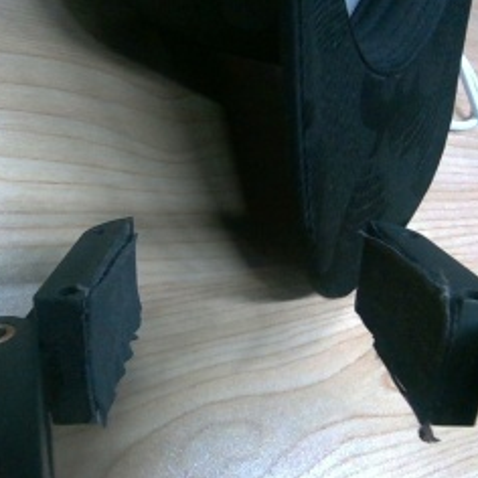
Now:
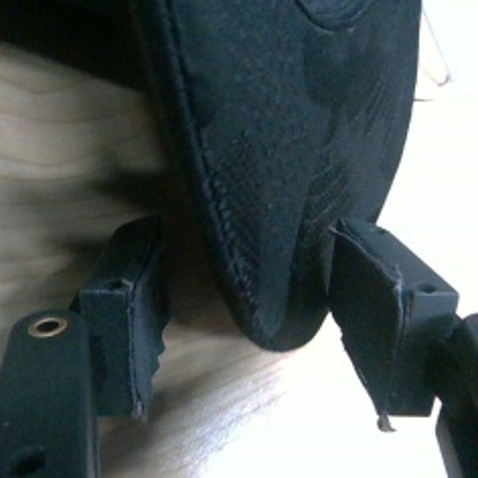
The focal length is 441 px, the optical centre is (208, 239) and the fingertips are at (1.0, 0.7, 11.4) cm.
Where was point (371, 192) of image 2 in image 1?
[402, 202]
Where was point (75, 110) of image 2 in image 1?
[186, 114]
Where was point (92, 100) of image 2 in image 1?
[198, 108]
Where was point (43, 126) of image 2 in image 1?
[166, 122]
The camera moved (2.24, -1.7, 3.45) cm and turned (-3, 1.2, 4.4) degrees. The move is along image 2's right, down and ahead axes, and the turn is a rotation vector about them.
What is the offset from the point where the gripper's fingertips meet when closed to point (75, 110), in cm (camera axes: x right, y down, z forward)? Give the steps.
Same point in image 1: (186, 114)
Lens distortion: small
With the camera's turn undone = (186, 114) rotated by (3, -1.2, -4.4) degrees = (166, 91)
Parallax in x = 166 − 75 = 91 px
Pixels from centre = 166 − 208 = -42 px
Depth = (focal length × move right − pixels from centre × move ahead) / parallax = (441 × 2.24 − (-42) × 3.45) / 91 = (987.84 − (-144.9)) / 91 = 1132.74 / 91 = 12.4 cm
Right of the camera = (x − centre x) × depth / focal length = (75 − 208) × 12.4 / 441 = -3.7 cm
Down from the camera = (y − centre y) × depth / focal length = (110 − 239) × 12.4 / 441 = -3.6 cm
Offset = (right, down, depth) − fingertips = (-3.7, -3.6, 12.4) − (1.0, 0.7, 11.4) = (-4.7, -4.3, 1.0) cm
If I closed now, would that point be between the fingertips? no
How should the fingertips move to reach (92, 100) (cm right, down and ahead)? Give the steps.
Same point in image 1: (198, 108)
Lens distortion: small
With the camera's turn undone = (198, 108) rotated by (3, -1.2, -4.4) degrees = (177, 84)
Parallax in x = 177 − 92 = 85 px
Pixels from centre = 177 − 208 = -31 px
Depth = (focal length × move right − pixels from centre × move ahead) / parallax = (441 × 2.24 − (-31) × 3.45) / 85 = (987.84 − (-106.95)) / 85 = 1094.79 / 85 = 12.9 cm
Right of the camera = (x − centre x) × depth / focal length = (92 − 208) × 12.9 / 441 = -3.4 cm
Down from the camera = (y − centre y) × depth / focal length = (100 − 239) × 12.9 / 441 = -4.1 cm
Offset = (right, down, depth) − fingertips = (-3.4, -4.1, 12.9) − (1.0, 0.7, 11.4) = (-4.4, -4.8, 1.5) cm
If I closed now, would that point be between the fingertips? no
